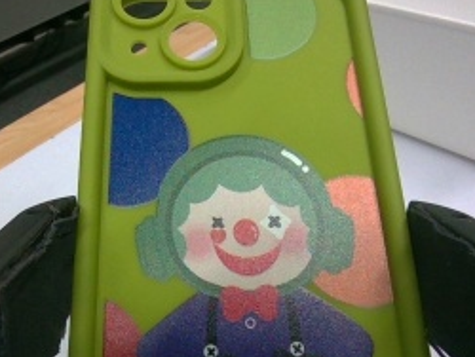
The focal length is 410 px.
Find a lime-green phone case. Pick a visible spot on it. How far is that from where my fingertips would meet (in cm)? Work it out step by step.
Where the fingertips would meet: at (236, 237), depth ≈ 11.4 cm
Lime-green phone case: at (247, 323), depth ≈ 8.0 cm
Forward = object depth - fingertip depth = 8.0 - 11.4 = -3.4 cm
Right of the fingertips ≈ -0.1 cm
Down from the fingertips ≈ 1.5 cm
Total distance = sqrt(forward^2 + right^2 + down^2) = sqrt((-3.4)^2 + (-0.1)^2 + 1.5^2) = 3.7 cm
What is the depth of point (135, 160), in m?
0.089
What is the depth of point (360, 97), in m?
0.094
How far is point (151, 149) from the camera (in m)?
0.090
